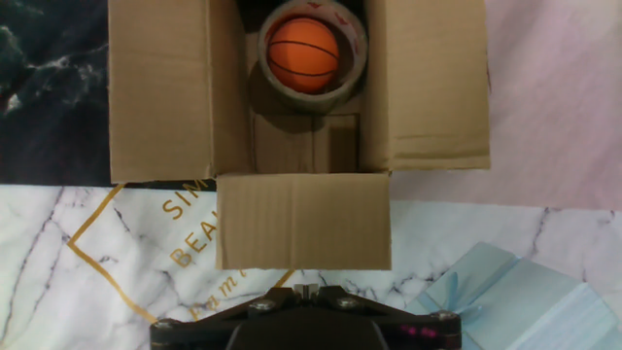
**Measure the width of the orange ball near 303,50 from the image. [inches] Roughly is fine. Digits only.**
2

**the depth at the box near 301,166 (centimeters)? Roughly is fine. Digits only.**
40

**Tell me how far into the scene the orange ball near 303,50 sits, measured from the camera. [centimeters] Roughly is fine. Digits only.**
35

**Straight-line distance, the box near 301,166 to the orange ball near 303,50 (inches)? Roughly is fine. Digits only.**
4

